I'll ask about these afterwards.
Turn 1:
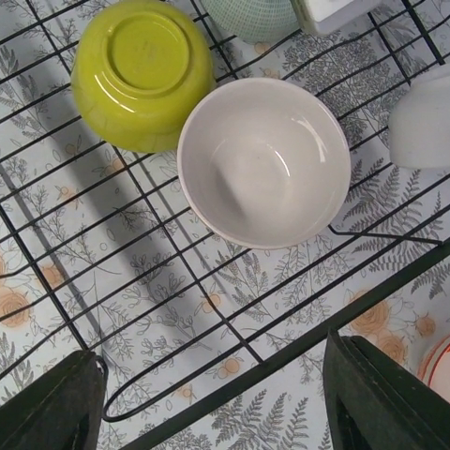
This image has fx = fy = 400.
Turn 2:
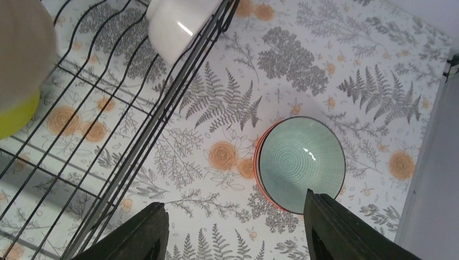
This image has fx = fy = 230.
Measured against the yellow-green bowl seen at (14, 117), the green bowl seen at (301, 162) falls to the right in the image.
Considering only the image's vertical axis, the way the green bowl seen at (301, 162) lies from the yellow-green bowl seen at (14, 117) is down.
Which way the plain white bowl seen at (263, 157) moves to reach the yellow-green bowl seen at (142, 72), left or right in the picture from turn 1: left.
